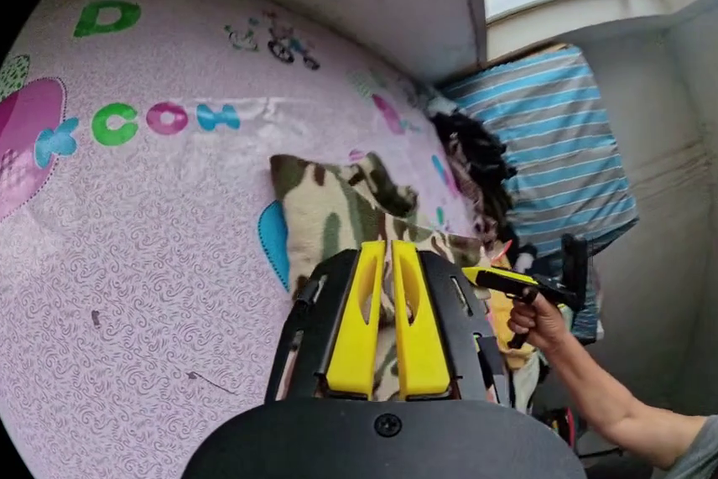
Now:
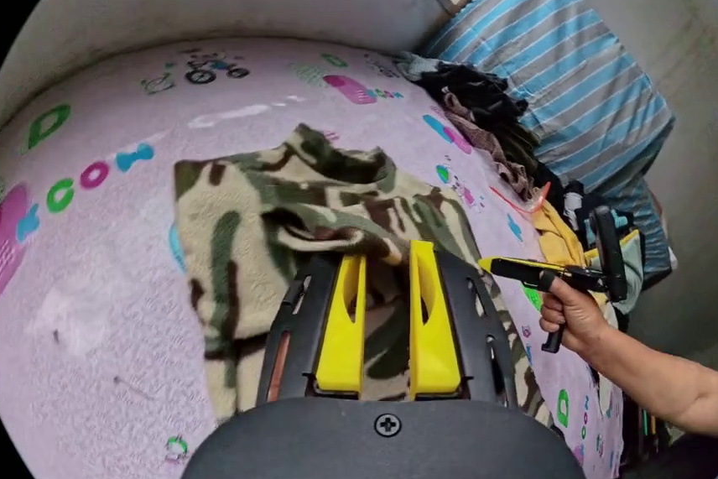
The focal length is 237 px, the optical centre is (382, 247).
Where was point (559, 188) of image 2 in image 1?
[516, 247]
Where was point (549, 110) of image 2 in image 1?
[531, 180]
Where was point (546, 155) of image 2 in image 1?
[514, 216]
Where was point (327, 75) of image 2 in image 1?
[374, 93]
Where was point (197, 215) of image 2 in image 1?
[306, 212]
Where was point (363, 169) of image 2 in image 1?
[403, 207]
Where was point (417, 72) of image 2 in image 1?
[434, 110]
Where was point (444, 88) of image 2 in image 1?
[453, 134]
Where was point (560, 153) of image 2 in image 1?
[527, 218]
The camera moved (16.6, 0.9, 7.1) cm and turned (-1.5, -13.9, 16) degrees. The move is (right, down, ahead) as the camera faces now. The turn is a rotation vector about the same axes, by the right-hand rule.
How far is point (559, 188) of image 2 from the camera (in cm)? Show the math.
In image 1: (516, 247)
Lens distortion: too large to triangulate
Depth ~ 123.6 cm
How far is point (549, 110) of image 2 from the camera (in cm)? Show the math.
In image 1: (531, 180)
Lens distortion: too large to triangulate
Depth ~ 108.5 cm
